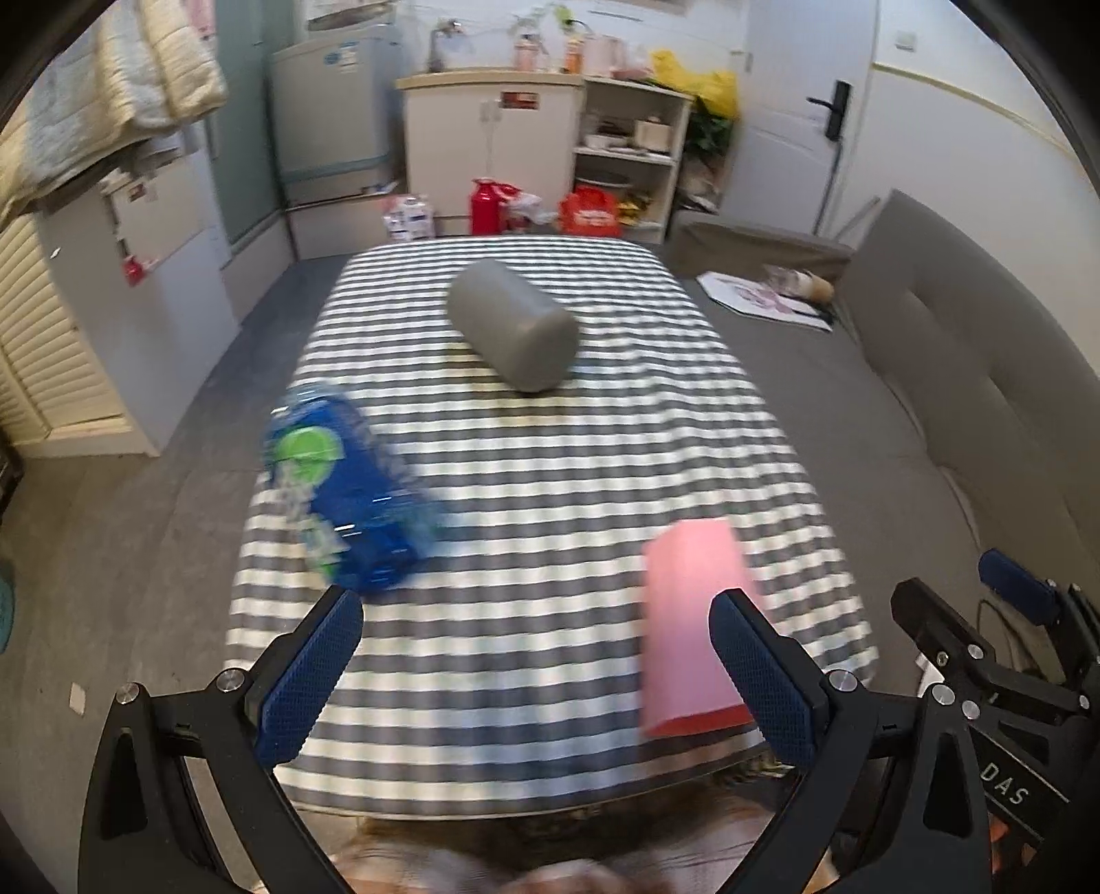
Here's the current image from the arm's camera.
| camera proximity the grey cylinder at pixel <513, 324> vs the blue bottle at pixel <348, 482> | The blue bottle. |
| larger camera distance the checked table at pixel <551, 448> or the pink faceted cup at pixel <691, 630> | The checked table. |
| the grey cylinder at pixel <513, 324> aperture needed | 7 cm. |
